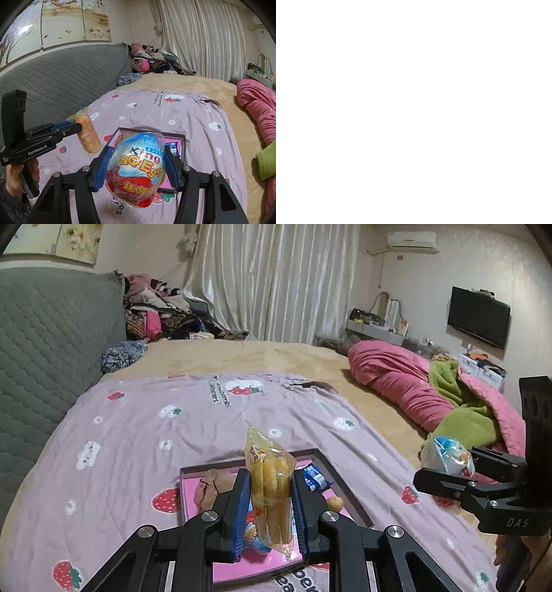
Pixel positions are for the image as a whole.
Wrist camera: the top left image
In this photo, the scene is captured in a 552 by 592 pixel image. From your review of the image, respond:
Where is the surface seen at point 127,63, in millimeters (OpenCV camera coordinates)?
(-147, -877, 1469)

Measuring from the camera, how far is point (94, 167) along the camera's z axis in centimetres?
7.8

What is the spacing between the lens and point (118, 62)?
4.163ft

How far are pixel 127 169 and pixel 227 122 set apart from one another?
0.598 metres

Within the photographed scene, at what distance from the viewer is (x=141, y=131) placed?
1.524 ft

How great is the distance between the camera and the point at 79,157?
0.394 m

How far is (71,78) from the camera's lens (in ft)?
2.314

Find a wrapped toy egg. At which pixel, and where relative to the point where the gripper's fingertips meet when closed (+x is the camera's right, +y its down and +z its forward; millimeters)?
(136,169), offset (-2, 0, -56)

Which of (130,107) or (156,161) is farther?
(130,107)

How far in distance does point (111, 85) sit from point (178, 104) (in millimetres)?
831

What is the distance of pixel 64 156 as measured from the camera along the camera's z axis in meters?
0.391

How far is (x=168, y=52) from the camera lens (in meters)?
1.984

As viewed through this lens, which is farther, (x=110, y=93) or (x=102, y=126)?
(x=110, y=93)

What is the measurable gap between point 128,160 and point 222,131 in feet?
1.689

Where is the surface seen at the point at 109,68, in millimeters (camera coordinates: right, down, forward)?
(-329, -612, 1118)

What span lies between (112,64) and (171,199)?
4.498 feet

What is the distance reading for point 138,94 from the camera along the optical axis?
32.89 inches

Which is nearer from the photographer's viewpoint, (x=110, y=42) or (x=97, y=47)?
(x=97, y=47)
